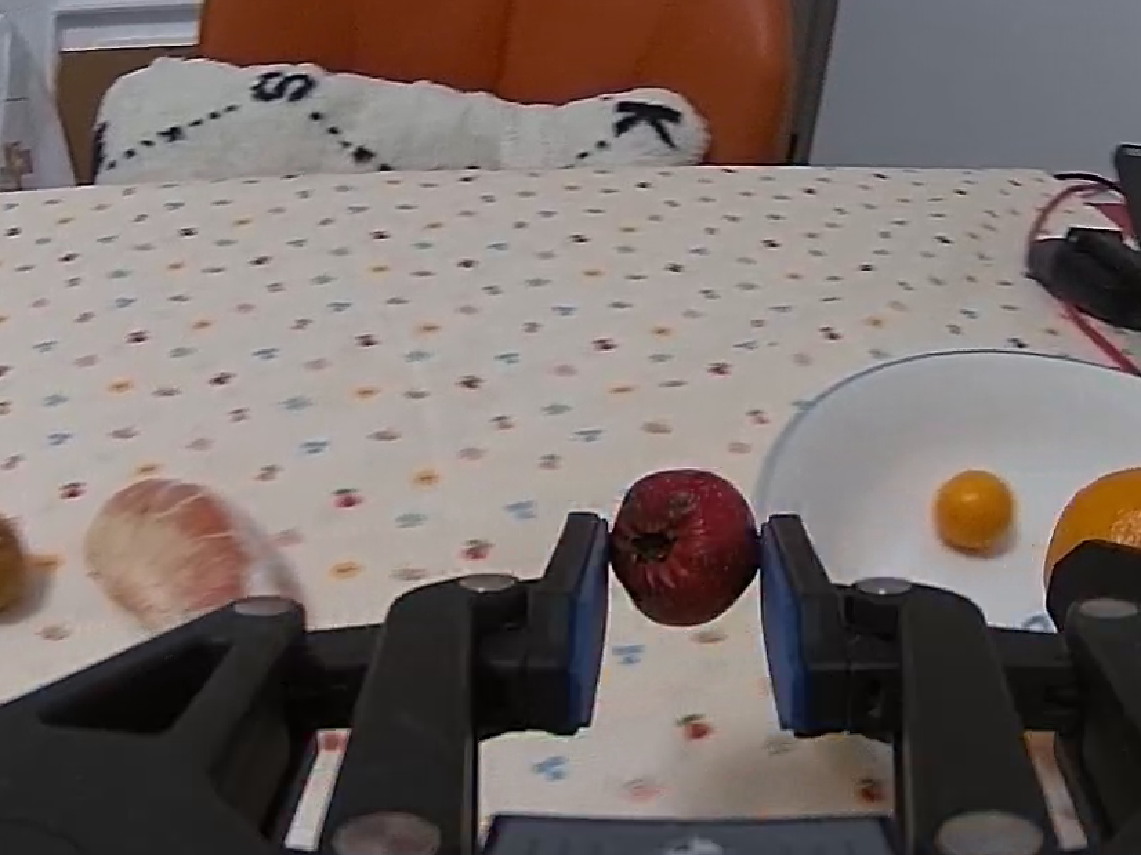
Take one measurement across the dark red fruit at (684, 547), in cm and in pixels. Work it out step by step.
True size: about 2.5 cm
Endpoints: (684, 468), (684, 627)
Size in pixels = 627 - 468 = 159 px
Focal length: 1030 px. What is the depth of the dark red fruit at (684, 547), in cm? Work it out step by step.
Depth = focal length * true size / size in pixels = 1030 * 2.5 / 159 = 16.2 cm
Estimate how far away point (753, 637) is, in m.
0.266
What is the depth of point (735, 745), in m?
0.233
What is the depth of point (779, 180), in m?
0.548
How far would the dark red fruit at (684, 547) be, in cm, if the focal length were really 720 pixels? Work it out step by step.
Depth = focal length * true size / size in pixels = 720 * 2.5 / 159 = 11.3 cm
